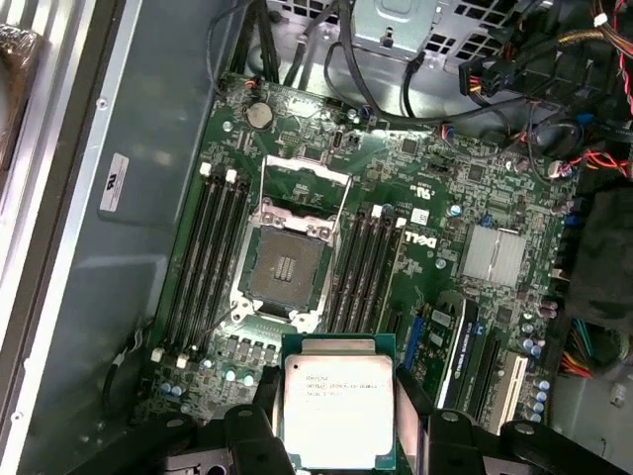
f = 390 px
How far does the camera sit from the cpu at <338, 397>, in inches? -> 5.7 inches
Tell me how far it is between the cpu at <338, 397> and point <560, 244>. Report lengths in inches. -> 10.4 inches
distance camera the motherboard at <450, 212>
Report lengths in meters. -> 0.312 meters
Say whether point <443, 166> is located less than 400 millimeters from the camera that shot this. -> Yep
